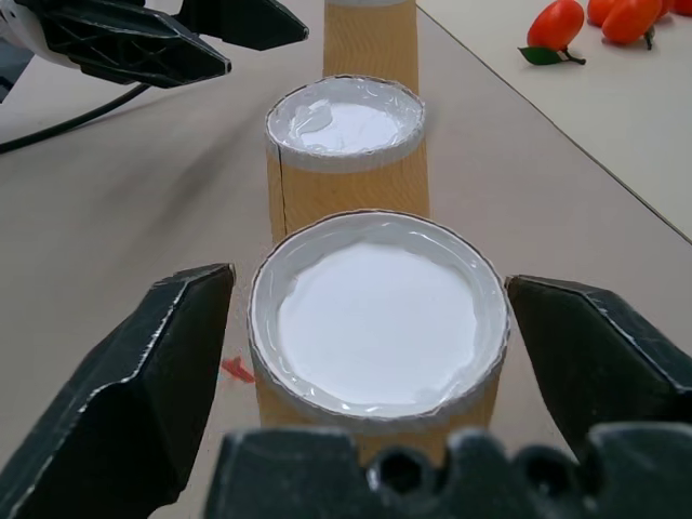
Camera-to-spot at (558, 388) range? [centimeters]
8.4
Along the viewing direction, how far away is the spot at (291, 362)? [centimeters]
7.7
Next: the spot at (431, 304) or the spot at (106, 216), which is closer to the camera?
spot at (431, 304)
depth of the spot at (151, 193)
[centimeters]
25.0
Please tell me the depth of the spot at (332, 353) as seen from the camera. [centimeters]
7.9
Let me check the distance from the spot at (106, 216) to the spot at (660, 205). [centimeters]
29.7
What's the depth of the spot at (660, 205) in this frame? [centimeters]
22.5
